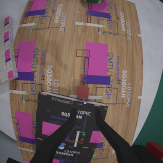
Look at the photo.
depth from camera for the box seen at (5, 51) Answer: Close to 20.3 cm.
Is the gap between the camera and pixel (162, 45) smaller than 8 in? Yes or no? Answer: no
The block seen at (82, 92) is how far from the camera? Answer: 21.5 cm from the camera.
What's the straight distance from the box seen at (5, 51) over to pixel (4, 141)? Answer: My estimate is 56.3 cm.
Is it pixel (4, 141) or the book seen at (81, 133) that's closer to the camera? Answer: Going with the book seen at (81, 133).
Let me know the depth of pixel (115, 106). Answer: I'd estimate 24.8 cm.
